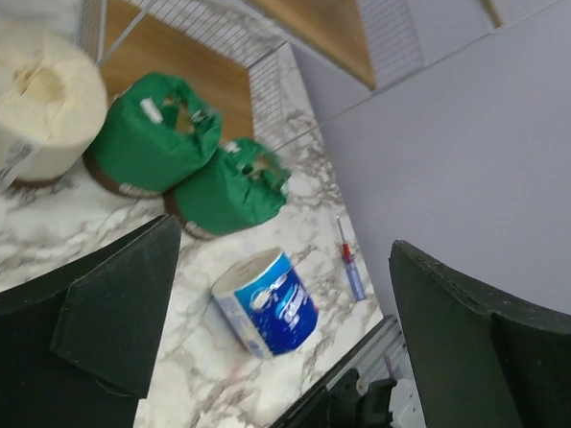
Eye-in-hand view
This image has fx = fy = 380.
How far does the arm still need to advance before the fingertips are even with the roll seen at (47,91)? The roll seen at (47,91) is 19.5 centimetres ahead.
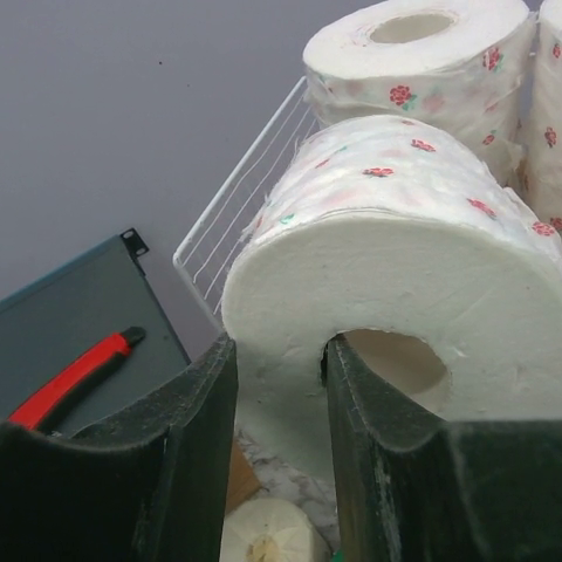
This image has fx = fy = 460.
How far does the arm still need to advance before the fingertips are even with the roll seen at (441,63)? The roll seen at (441,63) is 11.7 centimetres ahead.
